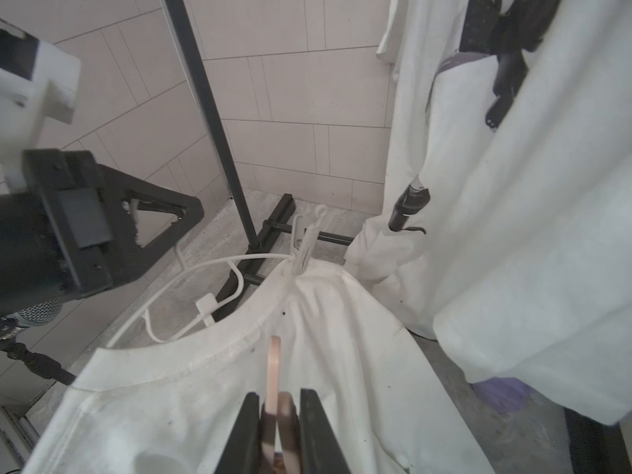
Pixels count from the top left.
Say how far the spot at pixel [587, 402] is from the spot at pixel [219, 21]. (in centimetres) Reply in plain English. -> Straight-line distance, the spot at pixel [587, 402] to the spot at pixel [219, 21]: 76.9 cm.
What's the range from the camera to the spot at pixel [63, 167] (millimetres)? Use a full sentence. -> The camera is separated from the spot at pixel [63, 167] by 115 mm.
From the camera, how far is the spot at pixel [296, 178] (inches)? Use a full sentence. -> The spot at pixel [296, 178] has a depth from the camera of 29.9 in.
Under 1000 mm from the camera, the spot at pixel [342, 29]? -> yep
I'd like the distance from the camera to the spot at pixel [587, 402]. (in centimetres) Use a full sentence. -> The range from the camera to the spot at pixel [587, 402] is 19.5 cm.
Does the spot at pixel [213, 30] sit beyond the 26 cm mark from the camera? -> yep
